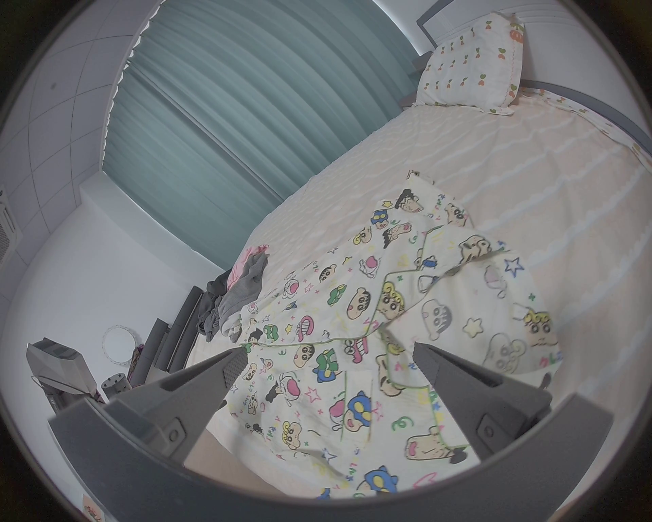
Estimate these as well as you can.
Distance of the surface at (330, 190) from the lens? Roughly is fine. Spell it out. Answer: twenty-nine inches
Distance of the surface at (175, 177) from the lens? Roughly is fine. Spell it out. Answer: fifty-eight inches
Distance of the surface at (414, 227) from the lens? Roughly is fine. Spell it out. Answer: ten inches
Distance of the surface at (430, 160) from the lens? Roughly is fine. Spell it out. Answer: fourteen inches
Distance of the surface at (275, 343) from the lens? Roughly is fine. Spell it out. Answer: fourteen inches
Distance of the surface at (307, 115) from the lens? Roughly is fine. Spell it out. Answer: forty-four inches
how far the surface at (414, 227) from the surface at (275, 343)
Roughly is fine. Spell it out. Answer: fourteen inches
